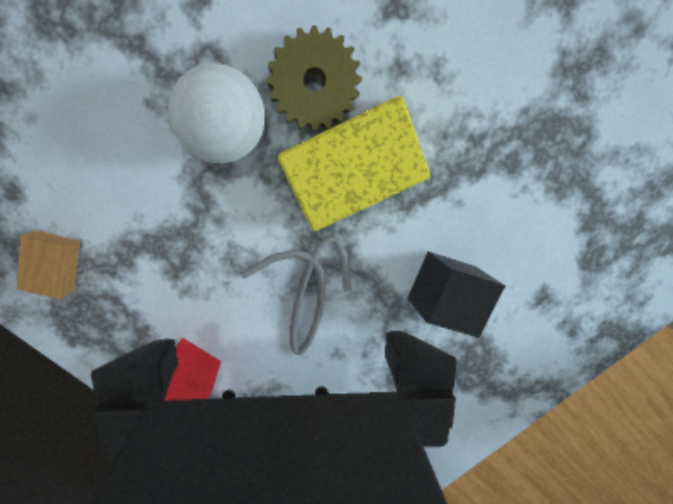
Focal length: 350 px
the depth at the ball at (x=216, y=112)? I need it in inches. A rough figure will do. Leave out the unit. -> 7
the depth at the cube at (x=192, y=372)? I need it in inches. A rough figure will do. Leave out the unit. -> 10
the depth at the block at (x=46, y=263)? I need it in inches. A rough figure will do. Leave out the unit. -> 9
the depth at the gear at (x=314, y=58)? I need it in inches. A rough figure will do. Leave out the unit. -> 8
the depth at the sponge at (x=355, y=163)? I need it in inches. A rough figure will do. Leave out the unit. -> 9
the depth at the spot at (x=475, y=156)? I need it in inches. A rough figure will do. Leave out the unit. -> 10
